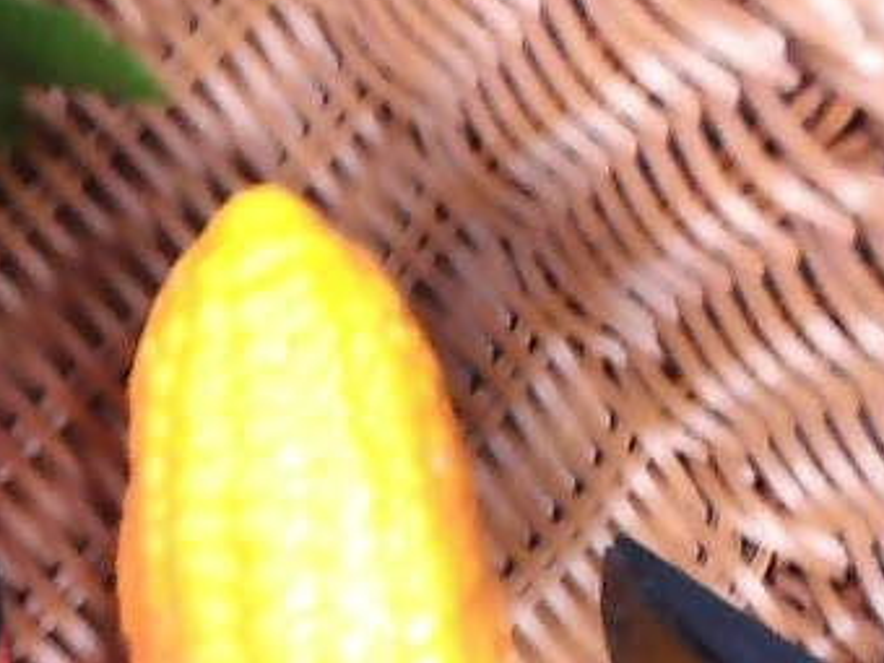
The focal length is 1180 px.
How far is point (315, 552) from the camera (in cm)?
12.8
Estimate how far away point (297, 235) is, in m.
0.138
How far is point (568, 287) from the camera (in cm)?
17.3
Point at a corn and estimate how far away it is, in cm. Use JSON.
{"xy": [323, 604], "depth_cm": 12.7}
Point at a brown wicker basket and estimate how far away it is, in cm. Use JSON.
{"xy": [700, 188], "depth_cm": 14.7}
